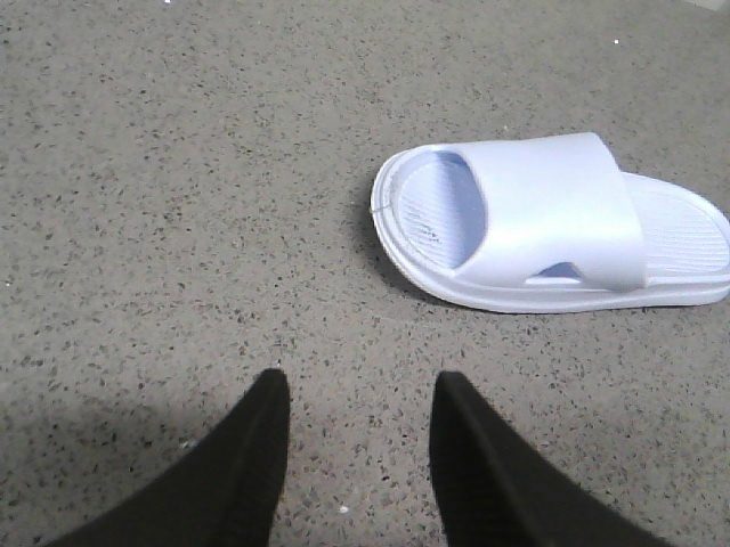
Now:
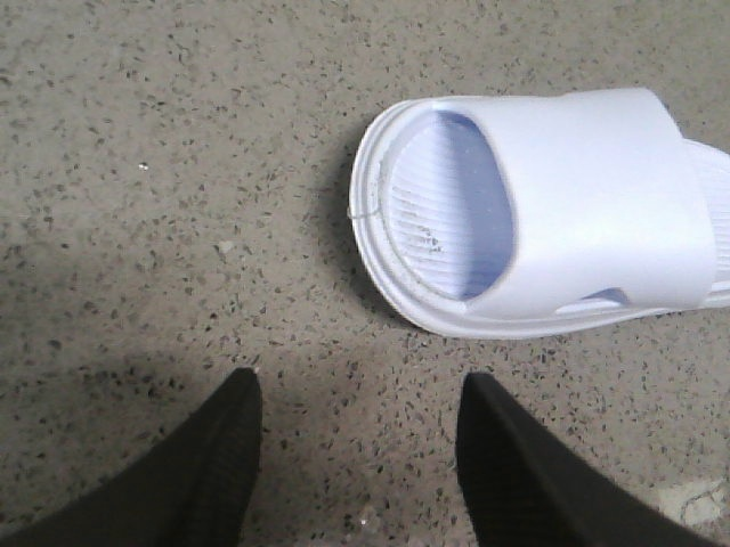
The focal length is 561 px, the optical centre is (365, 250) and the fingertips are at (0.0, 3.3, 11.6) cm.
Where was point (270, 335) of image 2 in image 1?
[318, 294]
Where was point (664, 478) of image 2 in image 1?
[640, 432]
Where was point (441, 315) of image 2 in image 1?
[437, 277]
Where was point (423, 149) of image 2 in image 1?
[426, 177]
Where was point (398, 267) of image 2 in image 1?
[403, 241]
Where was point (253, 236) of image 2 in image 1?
[307, 232]
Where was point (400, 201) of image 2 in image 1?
[407, 206]
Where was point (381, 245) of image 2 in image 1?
[391, 226]
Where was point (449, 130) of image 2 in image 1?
[447, 166]
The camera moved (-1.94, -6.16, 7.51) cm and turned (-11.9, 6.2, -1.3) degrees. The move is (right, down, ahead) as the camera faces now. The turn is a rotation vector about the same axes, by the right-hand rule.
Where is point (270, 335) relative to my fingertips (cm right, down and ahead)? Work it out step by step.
Same point in image 1: (318, 294)
Lens distortion: small
With the camera's turn undone = (318, 294) rotated by (11.9, -6.2, 1.3) degrees = (256, 175)
Shift in y = 175 - 335 = -160 px
Pixels from centre = 175 - 250 = -75 px
Depth = (focal length * move down - pixels from centre * move ahead) / shift = (561 * (-6.16) - (-75) * 7.51) / (-160) = (-3455.76 - (-563.25)) / (-160) = -2892.51 / (-160) = 18.1 cm
Right of the camera = (x - centre x) * depth / focal length = (270 - 365) * 18.1 / 561 = -3.1 cm
Down from the camera = (y - centre y) * depth / focal length = (335 - 250) * 18.1 / 561 = 2.7 cm
From the fingertips = (right, down, depth) - fingertips = (-3.1, 2.7, 18.1) - (0.0, 3.3, 11.6) = (-3.1, -0.6, 6.5) cm
Between the fingers? no
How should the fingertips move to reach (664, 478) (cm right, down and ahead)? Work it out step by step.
Same point in image 1: (640, 432)
Lens distortion: small
With the camera's turn undone = (640, 432) rotated by (11.9, -6.2, 1.3) degrees = (556, 310)
Shift in y = 310 - 478 = -168 px
Pixels from centre = 310 - 250 = 60 px
Depth = (focal length * move down - pixels from centre * move ahead) / shift = (561 * (-6.16) - 60 * 7.51) / (-168) = (-3455.76 - 450.6) / (-168) = -3906.36 / (-168) = 23.3 cm
Right of the camera ≈ 12.3 cm
Down from the camera ≈ 9.3 cm
From the fingertips = (right, down, depth) - fingertips = (12.3, 9.3, 23.3) - (0.0, 3.3, 11.6) = (12.3, 6.0, 11.7) cm
Between the fingers? no
